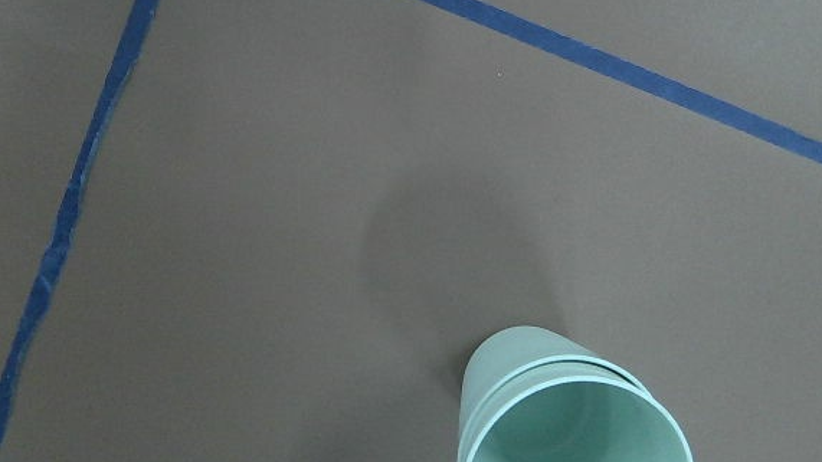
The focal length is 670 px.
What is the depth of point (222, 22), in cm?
29.3
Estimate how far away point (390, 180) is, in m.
0.304
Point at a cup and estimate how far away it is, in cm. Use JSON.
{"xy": [572, 452], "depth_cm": 29.2}
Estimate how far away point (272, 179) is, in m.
0.299
